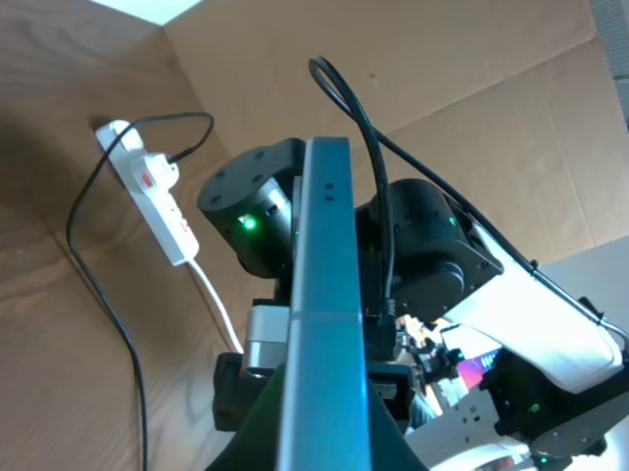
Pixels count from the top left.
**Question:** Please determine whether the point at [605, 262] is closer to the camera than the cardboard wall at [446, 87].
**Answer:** no

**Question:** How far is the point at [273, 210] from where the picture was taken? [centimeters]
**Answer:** 24.1

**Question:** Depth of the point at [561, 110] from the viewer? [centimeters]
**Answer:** 85.0

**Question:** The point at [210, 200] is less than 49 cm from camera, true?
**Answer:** yes

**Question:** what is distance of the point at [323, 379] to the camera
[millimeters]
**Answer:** 64

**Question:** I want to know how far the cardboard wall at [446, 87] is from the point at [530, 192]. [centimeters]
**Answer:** 28.5

